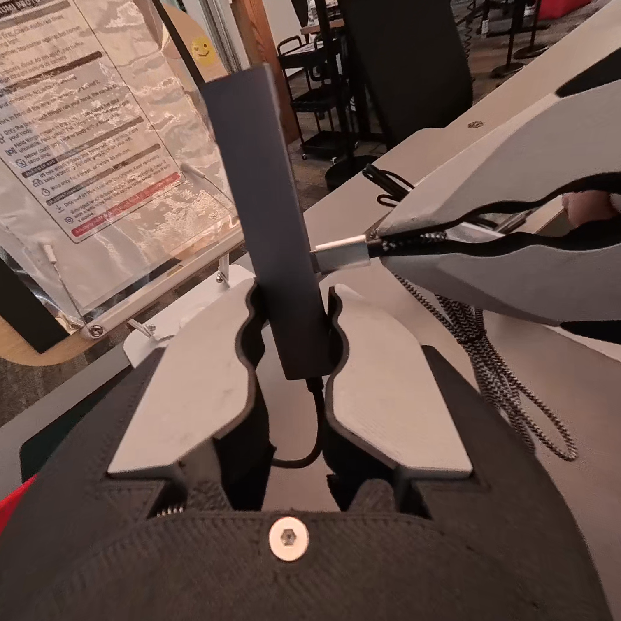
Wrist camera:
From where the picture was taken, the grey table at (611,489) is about 0.253 metres away.
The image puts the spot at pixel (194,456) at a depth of 0.065 metres.
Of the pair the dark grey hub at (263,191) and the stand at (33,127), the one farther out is the stand.
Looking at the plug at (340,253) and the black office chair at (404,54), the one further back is the black office chair.
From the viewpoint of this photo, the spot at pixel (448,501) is 0.059 metres away.
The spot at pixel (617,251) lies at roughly 0.089 metres from the camera.
